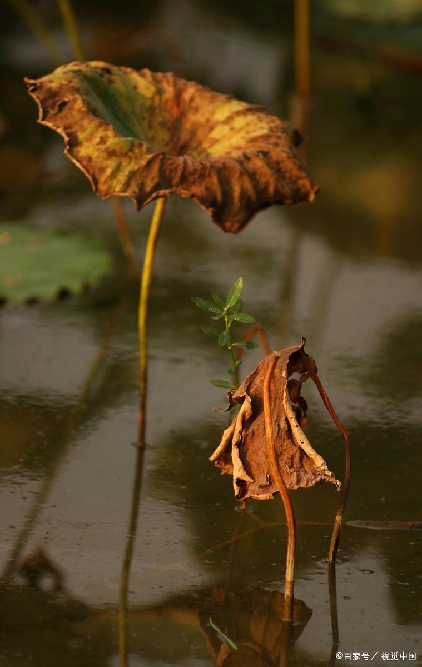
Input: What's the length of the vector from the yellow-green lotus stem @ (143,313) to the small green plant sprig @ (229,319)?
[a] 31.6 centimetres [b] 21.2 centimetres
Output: b
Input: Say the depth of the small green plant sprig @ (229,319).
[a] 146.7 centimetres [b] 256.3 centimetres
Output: a
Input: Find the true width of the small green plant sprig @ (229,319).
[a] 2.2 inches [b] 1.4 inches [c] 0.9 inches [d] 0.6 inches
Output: a
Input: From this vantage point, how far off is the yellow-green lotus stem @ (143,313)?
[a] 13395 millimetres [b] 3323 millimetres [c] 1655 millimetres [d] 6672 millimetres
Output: c
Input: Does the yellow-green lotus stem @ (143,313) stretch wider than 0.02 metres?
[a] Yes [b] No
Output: b
